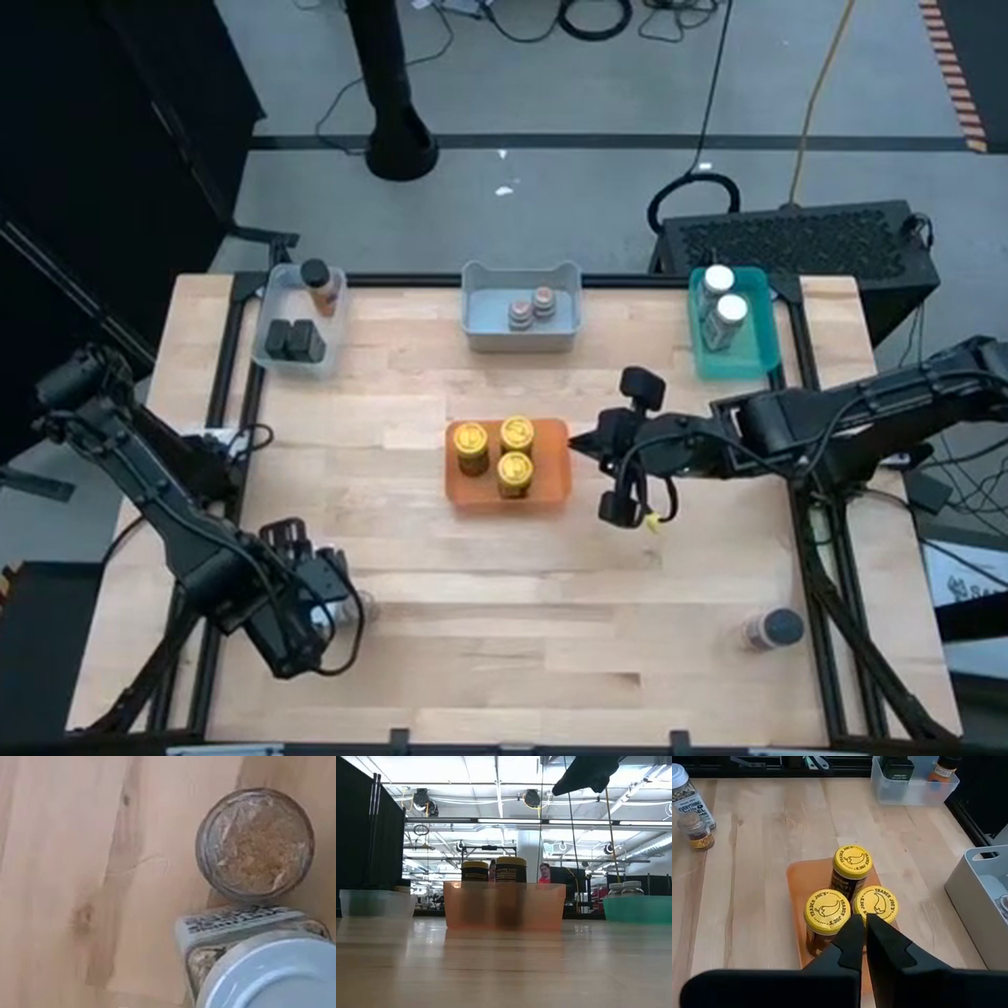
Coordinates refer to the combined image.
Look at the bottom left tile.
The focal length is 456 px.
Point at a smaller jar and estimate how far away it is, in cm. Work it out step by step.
Pixel: (256, 840)
Edge pixels: (201, 873), (308, 816)
Apparent size = √((308 - 201)² + (873 - 816)²) = 121 px
Physical size ≈ 3.9 cm
Distance = focal length · physical size / apparent size = 456 · 3.9 / 121 = 14.7 cm
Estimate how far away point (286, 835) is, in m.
0.146
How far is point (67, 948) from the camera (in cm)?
21.0
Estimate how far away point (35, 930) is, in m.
0.208
